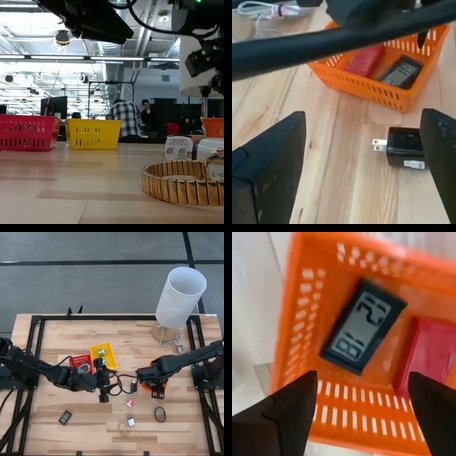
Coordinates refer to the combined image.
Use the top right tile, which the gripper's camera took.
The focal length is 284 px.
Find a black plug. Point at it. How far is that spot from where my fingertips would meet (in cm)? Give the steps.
Where the fingertips would meet: pixel (367, 123), depth ≈ 11.0 cm
Black plug: pixel (404, 149), depth ≈ 26.1 cm
Ahead = object depth − fingertip depth = 26.1 − 11.0 = 15.1 cm
Right of the fingertips ≈ 4.8 cm
Down from the fingertips ≈ 5.0 cm
Total distance = √(ahead² + right² + down²) = √(15.1² + 4.8² + 5.0²) = 16.6 cm
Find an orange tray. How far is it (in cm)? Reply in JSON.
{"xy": [375, 85], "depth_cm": 29.5}
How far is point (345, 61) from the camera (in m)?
0.40
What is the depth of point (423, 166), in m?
0.26
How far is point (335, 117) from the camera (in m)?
0.34
